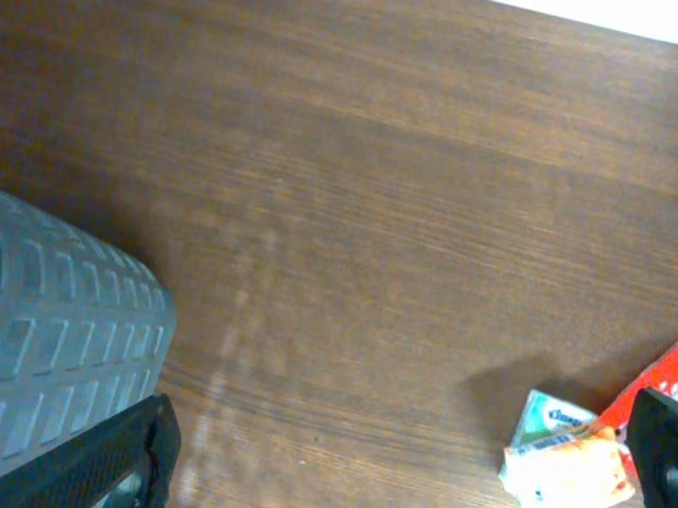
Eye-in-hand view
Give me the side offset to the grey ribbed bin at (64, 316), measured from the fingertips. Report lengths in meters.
Left by 0.170 m
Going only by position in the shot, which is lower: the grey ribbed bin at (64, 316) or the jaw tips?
The jaw tips
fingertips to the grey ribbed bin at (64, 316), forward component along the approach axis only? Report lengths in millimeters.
118 mm
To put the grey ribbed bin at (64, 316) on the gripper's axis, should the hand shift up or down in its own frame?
Down
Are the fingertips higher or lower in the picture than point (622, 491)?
Higher
